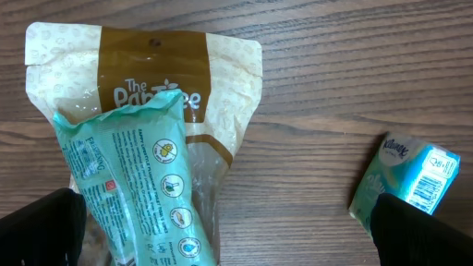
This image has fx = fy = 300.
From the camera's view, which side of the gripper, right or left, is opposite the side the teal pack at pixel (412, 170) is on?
left
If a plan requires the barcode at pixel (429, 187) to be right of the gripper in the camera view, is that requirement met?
yes
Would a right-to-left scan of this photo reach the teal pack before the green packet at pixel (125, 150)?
yes
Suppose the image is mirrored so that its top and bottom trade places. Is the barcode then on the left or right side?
right
